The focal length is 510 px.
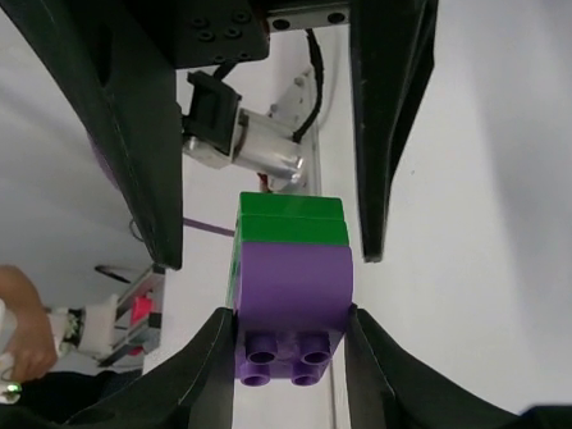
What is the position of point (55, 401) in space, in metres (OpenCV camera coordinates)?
(-0.528, 0.428, 1.136)

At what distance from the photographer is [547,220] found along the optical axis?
12.43 inches

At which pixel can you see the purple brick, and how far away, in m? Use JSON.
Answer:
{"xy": [289, 287], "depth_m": 0.138}

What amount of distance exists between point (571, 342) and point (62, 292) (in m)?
2.107

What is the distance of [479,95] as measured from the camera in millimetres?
392

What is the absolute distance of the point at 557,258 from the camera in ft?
0.995

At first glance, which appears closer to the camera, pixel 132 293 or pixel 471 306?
pixel 471 306

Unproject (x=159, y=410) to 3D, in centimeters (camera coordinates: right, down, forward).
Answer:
(-1.9, 3.0, 7.5)

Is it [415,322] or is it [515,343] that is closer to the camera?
[515,343]

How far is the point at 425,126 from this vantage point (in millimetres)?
438

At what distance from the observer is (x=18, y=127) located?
121.7cm

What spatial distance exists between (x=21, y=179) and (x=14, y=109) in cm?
29.0

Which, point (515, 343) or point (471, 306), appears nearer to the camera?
point (515, 343)

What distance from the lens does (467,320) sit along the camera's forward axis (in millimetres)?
350

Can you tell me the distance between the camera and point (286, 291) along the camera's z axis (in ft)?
0.451

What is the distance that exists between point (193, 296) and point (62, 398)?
0.569 m

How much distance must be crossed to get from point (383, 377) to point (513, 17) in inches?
14.76

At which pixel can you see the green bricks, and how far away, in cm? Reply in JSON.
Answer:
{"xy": [289, 220], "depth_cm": 14.9}

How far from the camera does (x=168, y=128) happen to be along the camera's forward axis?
18.3cm
